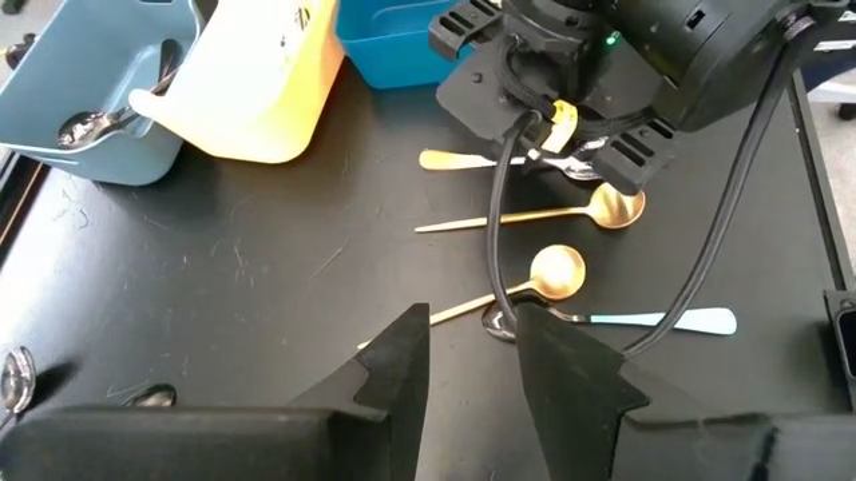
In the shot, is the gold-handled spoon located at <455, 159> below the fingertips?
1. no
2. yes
1
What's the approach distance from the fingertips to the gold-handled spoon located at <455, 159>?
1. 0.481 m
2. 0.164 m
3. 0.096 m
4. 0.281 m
4
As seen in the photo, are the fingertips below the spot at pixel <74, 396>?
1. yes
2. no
2
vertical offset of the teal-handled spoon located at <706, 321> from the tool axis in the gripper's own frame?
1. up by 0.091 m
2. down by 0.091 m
2
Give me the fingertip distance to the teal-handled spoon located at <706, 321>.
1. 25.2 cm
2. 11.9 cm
1
